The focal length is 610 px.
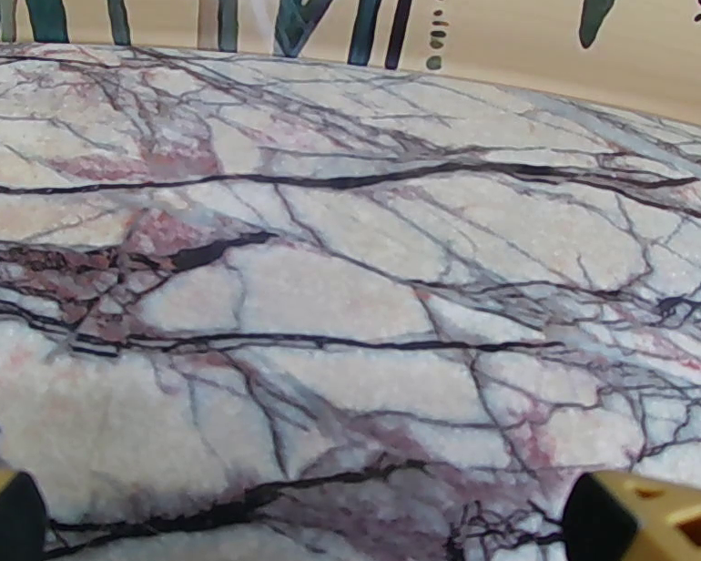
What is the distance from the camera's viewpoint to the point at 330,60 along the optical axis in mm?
433

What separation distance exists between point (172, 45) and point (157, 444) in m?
0.325

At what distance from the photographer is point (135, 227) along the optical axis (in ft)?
0.872

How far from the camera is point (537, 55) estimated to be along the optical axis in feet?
1.435

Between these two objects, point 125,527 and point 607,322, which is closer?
point 125,527

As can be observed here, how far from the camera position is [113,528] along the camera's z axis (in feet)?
0.572

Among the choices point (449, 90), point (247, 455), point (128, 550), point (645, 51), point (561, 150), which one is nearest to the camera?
point (128, 550)

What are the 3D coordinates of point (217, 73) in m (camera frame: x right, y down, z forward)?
(-0.085, -0.132, 0.368)

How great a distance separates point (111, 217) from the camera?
0.267 metres

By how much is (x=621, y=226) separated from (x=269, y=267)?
8.17 inches

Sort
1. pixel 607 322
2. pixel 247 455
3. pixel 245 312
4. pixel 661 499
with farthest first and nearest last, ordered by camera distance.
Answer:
1. pixel 607 322
2. pixel 245 312
3. pixel 247 455
4. pixel 661 499

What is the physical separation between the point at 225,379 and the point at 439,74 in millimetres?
319

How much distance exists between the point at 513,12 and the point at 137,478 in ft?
1.301

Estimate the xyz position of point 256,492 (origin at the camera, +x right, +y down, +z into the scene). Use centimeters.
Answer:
(-3.1, 7.2, 19.5)

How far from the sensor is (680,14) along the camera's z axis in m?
0.408

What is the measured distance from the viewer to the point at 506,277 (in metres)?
0.286

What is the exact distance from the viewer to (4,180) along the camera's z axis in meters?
0.269

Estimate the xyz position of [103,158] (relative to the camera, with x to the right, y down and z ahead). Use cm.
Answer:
(-12.8, -6.1, 29.3)

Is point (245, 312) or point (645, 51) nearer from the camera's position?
point (245, 312)

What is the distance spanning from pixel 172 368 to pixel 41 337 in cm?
5.5

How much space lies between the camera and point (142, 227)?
0.267m

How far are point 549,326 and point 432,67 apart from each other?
25.5 centimetres
